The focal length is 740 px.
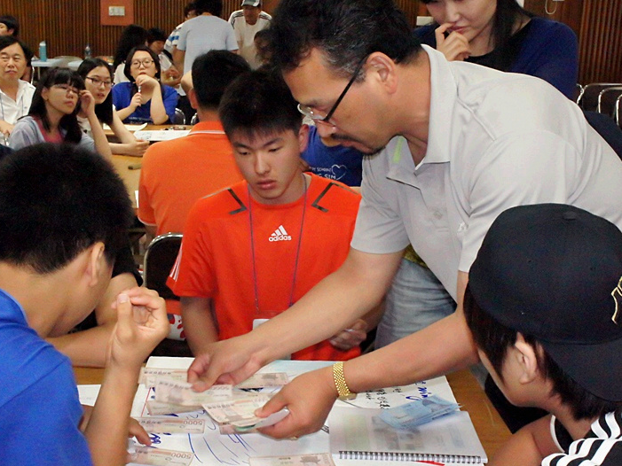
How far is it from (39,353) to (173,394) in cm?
67

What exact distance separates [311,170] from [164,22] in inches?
427

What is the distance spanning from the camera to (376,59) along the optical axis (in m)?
1.39

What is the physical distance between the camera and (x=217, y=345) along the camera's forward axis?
68.8 inches

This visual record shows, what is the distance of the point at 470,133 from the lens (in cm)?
139

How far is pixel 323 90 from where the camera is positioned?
1.42 meters

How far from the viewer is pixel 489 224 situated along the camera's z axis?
4.28ft

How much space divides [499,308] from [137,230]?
11.0ft

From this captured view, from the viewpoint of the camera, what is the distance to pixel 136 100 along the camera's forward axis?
5.91 meters

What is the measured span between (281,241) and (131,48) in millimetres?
5551

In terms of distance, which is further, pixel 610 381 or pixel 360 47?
pixel 360 47

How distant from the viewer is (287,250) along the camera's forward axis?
7.36 feet

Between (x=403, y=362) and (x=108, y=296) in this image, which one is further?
(x=108, y=296)

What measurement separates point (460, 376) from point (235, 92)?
107 centimetres

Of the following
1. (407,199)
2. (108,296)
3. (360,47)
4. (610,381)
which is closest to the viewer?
(610,381)

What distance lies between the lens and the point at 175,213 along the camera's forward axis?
2871 mm

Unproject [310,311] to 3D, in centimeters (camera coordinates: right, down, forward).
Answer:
(0, 20, 184)

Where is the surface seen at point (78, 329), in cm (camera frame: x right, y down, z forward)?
(-75, 31, 232)

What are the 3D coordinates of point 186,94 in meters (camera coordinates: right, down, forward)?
(-1.14, -1.27, 6.71)

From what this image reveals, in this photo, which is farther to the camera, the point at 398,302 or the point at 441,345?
the point at 398,302

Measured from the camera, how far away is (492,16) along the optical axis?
92.2 inches

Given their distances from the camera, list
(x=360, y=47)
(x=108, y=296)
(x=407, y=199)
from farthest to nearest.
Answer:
(x=108, y=296) > (x=407, y=199) > (x=360, y=47)

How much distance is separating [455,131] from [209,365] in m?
0.78
